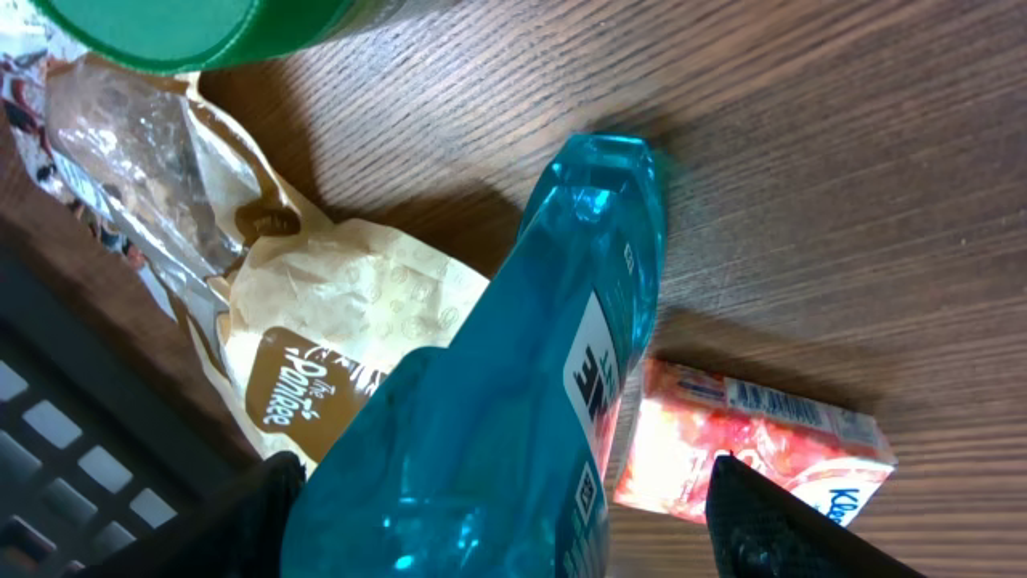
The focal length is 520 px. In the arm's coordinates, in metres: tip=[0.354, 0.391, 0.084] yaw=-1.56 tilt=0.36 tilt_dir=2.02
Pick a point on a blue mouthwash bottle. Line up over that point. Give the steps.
Blue mouthwash bottle: at (454, 488)
Spot straight below the gripper: (604, 245)
Offset right in the picture ~ 0.001 m
Offset up in the picture ~ 0.026 m (measured parallel to the ground, though from here the point appears below the landing spot)
Picture right, in the arm's axes = (cos(yaw), sin(yaw)) = (cos(-1.56), sin(-1.56)) = (0.011, -1.000)
Picture up, in the arm's axes = (-sin(yaw), cos(yaw)) = (1.000, 0.011)
Move = offset right * picture right + offset up * picture up = 0.001 * (0.011, -1.000) + 0.026 * (1.000, 0.011) = (0.026, -0.001) m
Target = tip + move = (0.354, 0.391) + (0.026, -0.001) = (0.380, 0.390) m
Distance to move = sqrt(0.026**2 + (-0.001)**2) = 0.026 m
Lined up before moving (within 0.02 m)? 0.026 >= 0.02, so no
